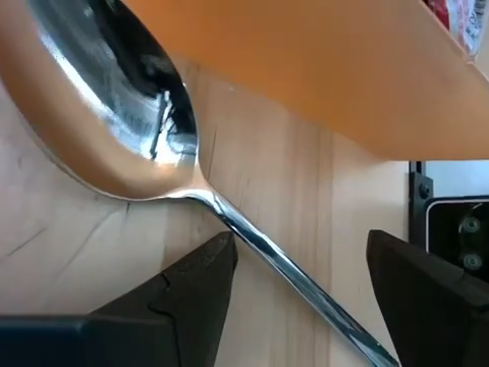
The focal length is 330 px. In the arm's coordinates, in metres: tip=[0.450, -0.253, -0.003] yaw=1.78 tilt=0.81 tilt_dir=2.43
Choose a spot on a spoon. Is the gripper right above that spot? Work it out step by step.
Spoon: at (116, 121)
Going straight down, the gripper lands at: (277, 242)
Gap right in the image ≈ -0.059 m
Gap up in the image ≈ 0.031 m
Image right, in the arm's axes = (cos(yaw), sin(yaw)) = (cos(1.78), sin(1.78)) = (-0.208, 0.978)
Image up, in the arm's axes = (-sin(yaw), cos(yaw)) = (-0.978, -0.208)
Move = gap right * image right + gap up * image up = -0.059 * (-0.208, 0.978) + 0.031 * (-0.978, -0.208) = (-0.018, -0.064) m
New position = tip + move = (0.450, -0.253) + (-0.018, -0.064) = (0.432, -0.317) m
Distance to move = sqrt((-0.018)^2 + (-0.064)^2) = 0.066 m
Lined up (within 0.02 m)? 0.066 >= 0.02, so no
